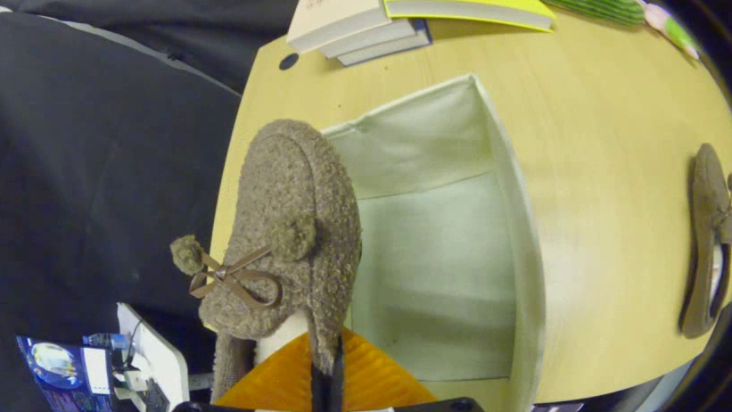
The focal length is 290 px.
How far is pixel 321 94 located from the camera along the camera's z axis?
50.0 cm

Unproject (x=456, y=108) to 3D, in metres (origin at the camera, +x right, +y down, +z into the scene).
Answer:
(0.073, -0.087, 0.207)

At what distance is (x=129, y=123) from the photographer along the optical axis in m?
0.631

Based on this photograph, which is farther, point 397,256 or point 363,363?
point 397,256

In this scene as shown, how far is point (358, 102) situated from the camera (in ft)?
1.472

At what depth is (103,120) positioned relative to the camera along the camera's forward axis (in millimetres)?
549

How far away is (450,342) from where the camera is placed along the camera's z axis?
0.930ft

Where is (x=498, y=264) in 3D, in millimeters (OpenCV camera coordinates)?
(148, 71, 285)

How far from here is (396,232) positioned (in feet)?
1.150

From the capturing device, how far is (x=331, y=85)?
49.5cm

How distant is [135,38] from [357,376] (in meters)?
1.065

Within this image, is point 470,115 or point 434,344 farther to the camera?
point 434,344

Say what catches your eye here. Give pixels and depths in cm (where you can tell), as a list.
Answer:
- thin brown bow (233, 280)
- light wooden bench (601, 158)
- open storage box (458, 248): 31.0 cm
- fuzzy brown-grey wool slipper shoe (290, 229)

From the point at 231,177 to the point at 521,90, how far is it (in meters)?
0.563

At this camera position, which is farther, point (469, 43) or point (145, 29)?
point (145, 29)

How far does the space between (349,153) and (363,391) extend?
0.763 feet

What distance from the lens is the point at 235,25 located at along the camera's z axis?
58.9 centimetres

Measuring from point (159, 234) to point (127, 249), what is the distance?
0.137 metres
